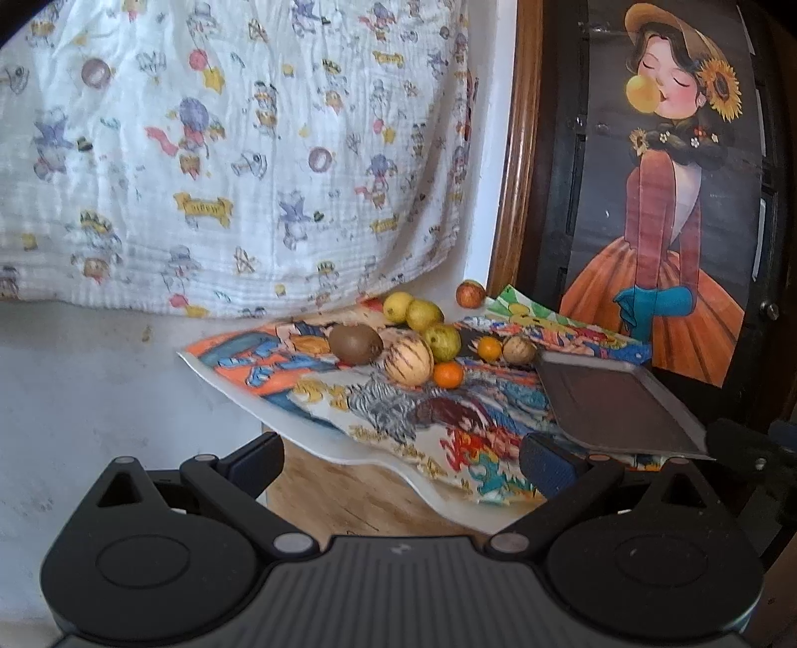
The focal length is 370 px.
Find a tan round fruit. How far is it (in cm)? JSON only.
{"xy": [519, 350], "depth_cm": 48.7}
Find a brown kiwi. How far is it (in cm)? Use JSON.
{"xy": [355, 344], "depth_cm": 40.5}
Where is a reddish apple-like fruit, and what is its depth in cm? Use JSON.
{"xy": [471, 293], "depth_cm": 82.4}
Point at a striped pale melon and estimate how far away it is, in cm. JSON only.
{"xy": [409, 360], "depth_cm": 37.5}
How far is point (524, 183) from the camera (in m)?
0.812
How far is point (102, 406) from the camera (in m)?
0.303
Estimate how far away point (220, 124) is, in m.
0.306
